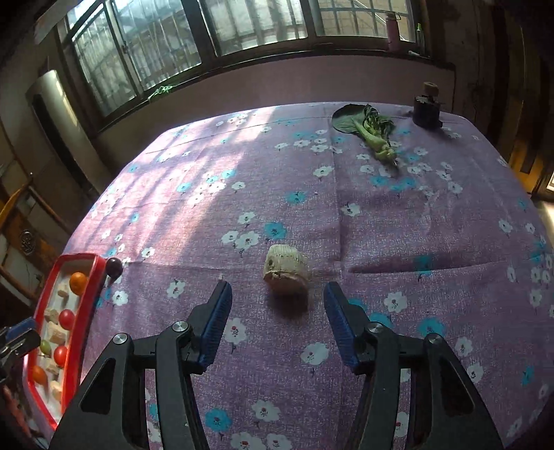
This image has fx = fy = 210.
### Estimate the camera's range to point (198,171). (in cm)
34.4 centimetres

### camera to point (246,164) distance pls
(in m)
0.319 metres

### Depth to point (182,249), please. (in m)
0.233 metres

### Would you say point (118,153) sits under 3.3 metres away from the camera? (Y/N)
Y

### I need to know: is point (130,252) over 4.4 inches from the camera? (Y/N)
Y

